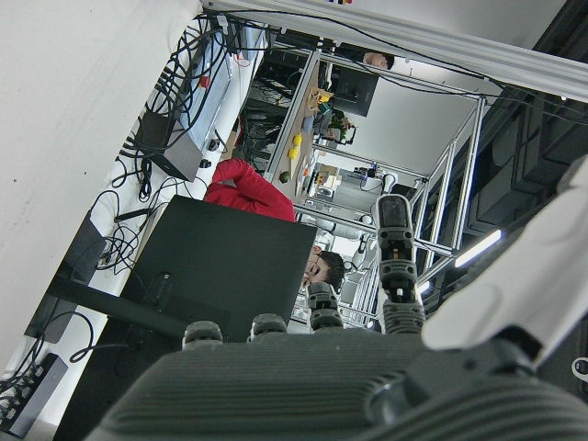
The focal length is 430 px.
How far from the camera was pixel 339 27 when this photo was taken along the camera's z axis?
766 mm

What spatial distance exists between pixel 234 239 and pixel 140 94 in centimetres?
31.2

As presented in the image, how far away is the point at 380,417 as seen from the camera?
0.263 feet

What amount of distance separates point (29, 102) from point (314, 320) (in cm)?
44.6

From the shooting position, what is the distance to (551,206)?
86mm

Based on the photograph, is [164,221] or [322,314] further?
[164,221]

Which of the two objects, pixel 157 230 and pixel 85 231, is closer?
pixel 85 231

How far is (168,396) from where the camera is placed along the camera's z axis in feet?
0.276

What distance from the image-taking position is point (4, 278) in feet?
1.714

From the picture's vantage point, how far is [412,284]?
0.643 feet

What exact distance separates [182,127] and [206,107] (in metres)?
0.171

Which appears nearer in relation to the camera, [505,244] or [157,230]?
[505,244]

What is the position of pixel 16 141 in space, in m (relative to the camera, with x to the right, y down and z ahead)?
(-0.316, -0.093, 0.482)

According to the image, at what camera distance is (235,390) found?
0.277 feet

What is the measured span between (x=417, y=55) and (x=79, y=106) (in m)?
0.556

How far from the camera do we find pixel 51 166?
551mm

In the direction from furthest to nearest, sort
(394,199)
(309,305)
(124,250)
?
(124,250)
(309,305)
(394,199)

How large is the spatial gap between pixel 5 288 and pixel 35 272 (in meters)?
0.049

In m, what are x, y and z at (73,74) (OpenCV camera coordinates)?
(-0.283, -0.190, 0.541)

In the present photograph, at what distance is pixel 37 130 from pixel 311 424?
0.552m

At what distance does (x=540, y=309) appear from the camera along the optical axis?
0.260 feet

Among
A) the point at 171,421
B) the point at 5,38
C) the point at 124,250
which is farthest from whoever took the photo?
the point at 124,250

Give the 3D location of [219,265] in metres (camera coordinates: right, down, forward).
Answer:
(-0.145, 0.079, 0.812)
